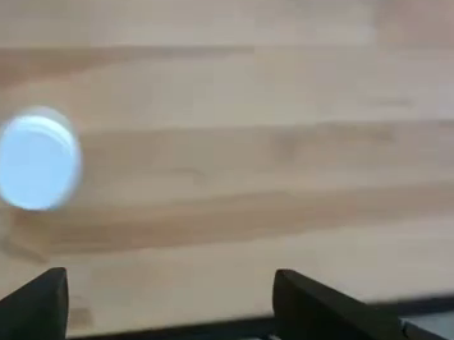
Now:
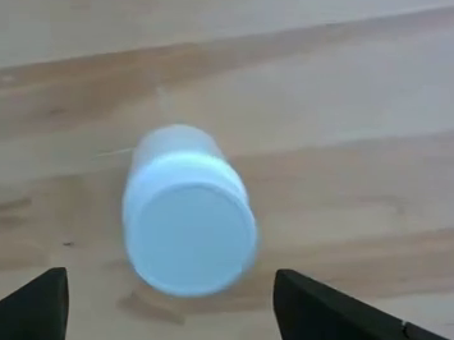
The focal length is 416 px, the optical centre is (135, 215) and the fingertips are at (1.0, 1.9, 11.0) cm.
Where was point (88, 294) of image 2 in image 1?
out of view
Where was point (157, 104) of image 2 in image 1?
[27, 89]
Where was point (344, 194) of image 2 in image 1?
[161, 166]
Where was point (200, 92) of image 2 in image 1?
[58, 84]
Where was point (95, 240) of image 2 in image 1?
out of view
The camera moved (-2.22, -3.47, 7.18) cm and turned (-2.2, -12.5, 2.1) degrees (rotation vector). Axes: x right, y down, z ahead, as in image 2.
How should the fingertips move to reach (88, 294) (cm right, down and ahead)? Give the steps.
Same point in image 1: out of view, so can't triangulate
Estimated depth ≈ 21.4 cm
Right of the camera = (x - centre x) * depth / focal length = (88 - 135) * 21.4 / 416 = -2.4 cm
Down from the camera = (y - centre y) * depth / focal length = (294 - 215) * 21.4 / 416 = 4.1 cm
Offset = (right, down, depth) - fingertips = (-2.4, 4.1, 21.4) - (1.0, 1.9, 11.0) = (-3.4, 2.2, 10.4) cm
Between the fingers? no
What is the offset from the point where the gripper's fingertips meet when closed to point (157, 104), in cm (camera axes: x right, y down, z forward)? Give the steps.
Same point in image 1: (27, 89)
Lens distortion: small
Without the rotation = (27, 89) rotated by (2.2, 12.5, -2.1) degrees = (115, 78)
Shift in x = 115 - 157 = -42 px
Pixels from centre = 115 - 135 = -20 px
Depth = (focal length * move right - pixels from centre * move ahead) / shift = (416 * (-2.22) - (-20) * 7.18) / (-42) = (-923.52 - (-143.6)) / (-42) = -779.92 / (-42) = 18.6 cm
Right of the camera = (x - centre x) * depth / focal length = (157 - 135) * 18.6 / 416 = 1.0 cm
Down from the camera = (y - centre y) * depth / focal length = (104 - 215) * 18.6 / 416 = -5.0 cm
Offset = (right, down, depth) - fingertips = (1.0, -5.0, 18.6) - (1.0, 1.9, 11.0) = (0.0, -6.9, 7.6) cm
Between the fingers? no
